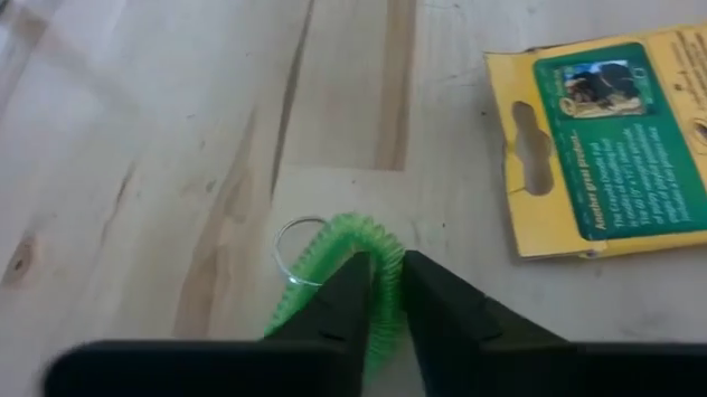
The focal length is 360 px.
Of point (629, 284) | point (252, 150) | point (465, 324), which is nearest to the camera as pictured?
point (465, 324)

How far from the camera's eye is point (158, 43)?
0.491 ft

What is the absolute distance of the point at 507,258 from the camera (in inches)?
4.24

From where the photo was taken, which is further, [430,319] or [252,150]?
[252,150]

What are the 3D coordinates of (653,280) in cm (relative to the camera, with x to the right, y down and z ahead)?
(8.6, 2.3, 10.2)

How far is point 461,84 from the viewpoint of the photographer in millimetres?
130

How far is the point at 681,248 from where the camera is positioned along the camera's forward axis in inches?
4.10

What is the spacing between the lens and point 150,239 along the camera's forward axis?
120mm

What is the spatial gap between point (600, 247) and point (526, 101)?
4.9cm

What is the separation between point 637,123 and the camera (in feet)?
0.342

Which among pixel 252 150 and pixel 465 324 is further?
pixel 252 150

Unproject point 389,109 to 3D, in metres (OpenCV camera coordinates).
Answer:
(0.013, -0.032, 0.129)

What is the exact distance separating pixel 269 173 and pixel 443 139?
6.1cm

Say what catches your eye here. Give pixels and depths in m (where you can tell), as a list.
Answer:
- thin metal key ring (293,248)
- green coiled ring (359,234)
- green coil (386,290): 0.102 m

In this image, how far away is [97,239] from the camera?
0.400ft

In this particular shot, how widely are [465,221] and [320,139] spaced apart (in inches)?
2.22

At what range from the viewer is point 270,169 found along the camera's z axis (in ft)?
0.410

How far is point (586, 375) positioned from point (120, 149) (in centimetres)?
15.1
